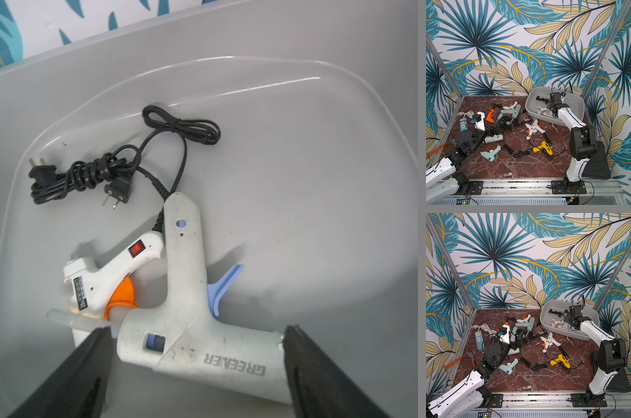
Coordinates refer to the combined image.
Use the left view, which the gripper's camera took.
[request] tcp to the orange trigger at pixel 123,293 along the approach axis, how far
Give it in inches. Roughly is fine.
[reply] 4 in
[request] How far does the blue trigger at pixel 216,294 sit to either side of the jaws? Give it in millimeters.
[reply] 16 mm right
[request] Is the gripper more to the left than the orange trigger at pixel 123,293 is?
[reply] Nope
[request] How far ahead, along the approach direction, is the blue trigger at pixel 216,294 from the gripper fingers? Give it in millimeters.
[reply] 89 mm
